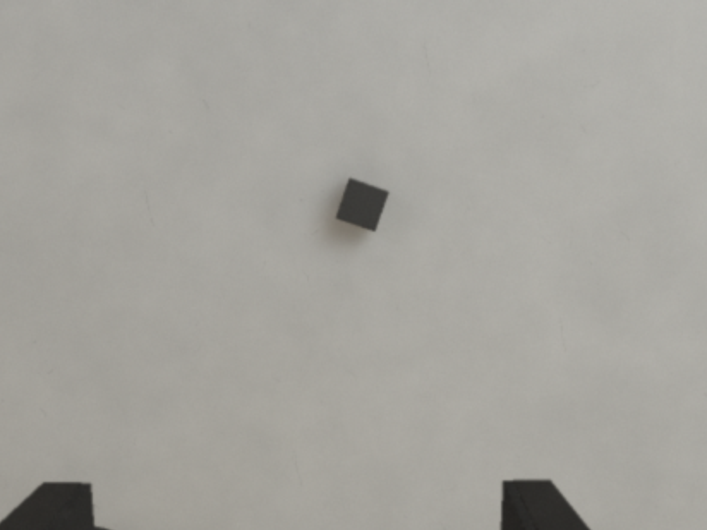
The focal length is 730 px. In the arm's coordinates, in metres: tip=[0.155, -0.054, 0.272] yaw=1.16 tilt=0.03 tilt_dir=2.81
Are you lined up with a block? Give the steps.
Block: pixel (362, 204)
Where the gripper would land: (330, 277)
Error right in the picture ≈ 0.019 m
Error up in the picture ≈ 0.046 m
Picture right, in the arm's axes = (cos(yaw), sin(yaw)) = (cos(1.16), sin(1.16)) = (0.399, 0.917)
Picture up, in the arm's axes = (-sin(yaw), cos(yaw)) = (-0.917, 0.399)
Move = error right * picture right + error up * picture up = 0.019 * (0.399, 0.917) + 0.046 * (-0.917, 0.399) = (-0.035, 0.036) m
Target = tip + move = (0.155, -0.054) + (-0.035, 0.036) = (0.120, -0.018) m
Distance to move = sqrt((-0.035)^2 + 0.036^2) = 0.050 m
Lined up (within 0.02 m)? 0.050 >= 0.02, so no
